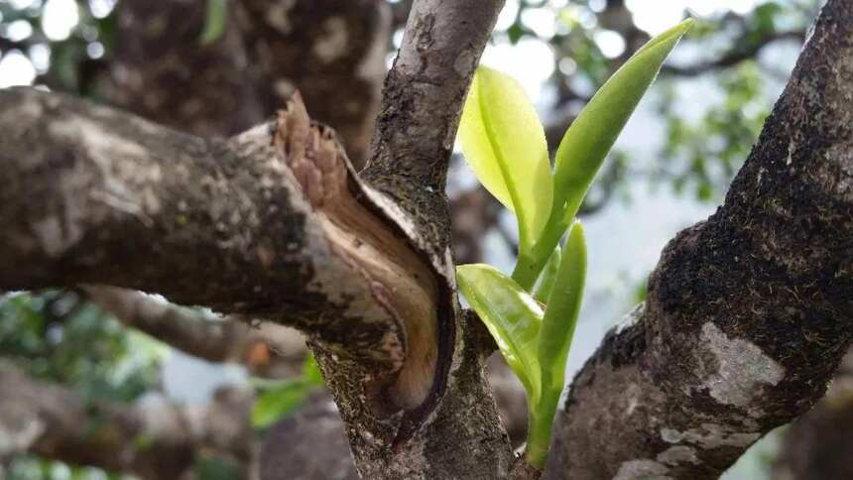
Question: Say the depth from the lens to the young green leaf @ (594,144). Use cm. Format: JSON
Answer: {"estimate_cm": 25.7}

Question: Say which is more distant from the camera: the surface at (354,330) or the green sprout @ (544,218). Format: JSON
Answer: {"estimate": "green sprout @ (544,218)"}

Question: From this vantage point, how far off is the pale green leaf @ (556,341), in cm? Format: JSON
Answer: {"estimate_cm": 25.8}

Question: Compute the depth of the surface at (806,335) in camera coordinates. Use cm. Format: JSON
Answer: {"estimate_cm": 24.0}

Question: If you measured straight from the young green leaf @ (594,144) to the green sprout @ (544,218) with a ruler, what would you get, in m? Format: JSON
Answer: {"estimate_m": 0.018}

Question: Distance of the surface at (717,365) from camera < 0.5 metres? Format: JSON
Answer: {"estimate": true}

